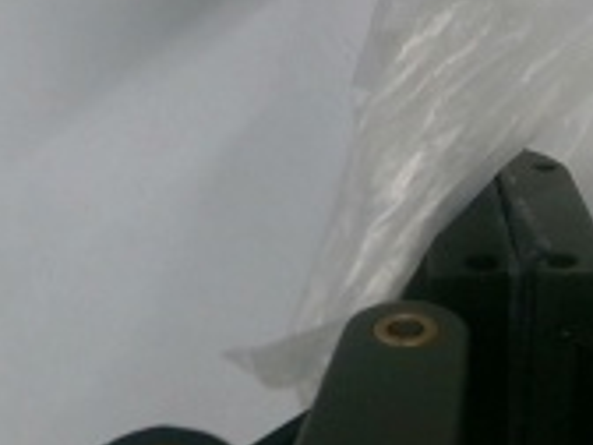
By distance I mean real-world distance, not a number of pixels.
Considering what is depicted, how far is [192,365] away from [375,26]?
5.8 cm

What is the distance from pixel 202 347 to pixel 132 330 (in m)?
0.011

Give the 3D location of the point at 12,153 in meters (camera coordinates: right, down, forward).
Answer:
(-0.045, -0.011, 0.134)

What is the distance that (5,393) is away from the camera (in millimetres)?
121

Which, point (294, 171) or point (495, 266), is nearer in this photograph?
point (495, 266)

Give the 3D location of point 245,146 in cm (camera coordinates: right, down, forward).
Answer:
(-0.7, -1.2, 12.5)

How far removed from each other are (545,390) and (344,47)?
66mm

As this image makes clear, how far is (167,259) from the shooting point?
12.2 cm

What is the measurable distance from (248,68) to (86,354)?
51 millimetres

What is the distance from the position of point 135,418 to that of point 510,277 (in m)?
0.062

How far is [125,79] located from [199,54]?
0.013 metres

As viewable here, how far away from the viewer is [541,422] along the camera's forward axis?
0.258 feet

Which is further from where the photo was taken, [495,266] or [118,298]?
[118,298]

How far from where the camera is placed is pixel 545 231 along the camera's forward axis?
0.083 m

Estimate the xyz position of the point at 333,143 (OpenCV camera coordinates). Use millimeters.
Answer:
(6, -12, 117)

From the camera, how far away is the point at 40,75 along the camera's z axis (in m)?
0.137

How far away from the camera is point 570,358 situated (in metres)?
0.077

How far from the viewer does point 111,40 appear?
136 mm

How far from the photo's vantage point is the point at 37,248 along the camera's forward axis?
0.127 meters

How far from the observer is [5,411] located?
121mm

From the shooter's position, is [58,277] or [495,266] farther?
[58,277]
